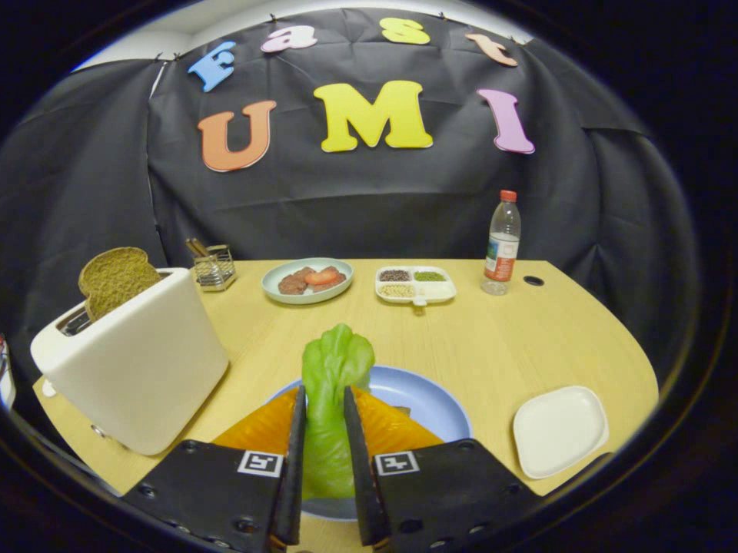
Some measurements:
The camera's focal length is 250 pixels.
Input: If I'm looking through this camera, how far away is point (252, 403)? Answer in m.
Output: approximately 0.234 m
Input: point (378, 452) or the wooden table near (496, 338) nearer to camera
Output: point (378, 452)
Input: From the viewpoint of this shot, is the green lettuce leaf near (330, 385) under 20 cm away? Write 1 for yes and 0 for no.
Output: 1
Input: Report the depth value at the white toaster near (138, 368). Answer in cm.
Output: approximately 12.8 cm
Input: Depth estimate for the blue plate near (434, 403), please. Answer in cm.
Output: approximately 21.9 cm
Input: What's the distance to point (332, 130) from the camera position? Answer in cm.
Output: approximately 66.4 cm
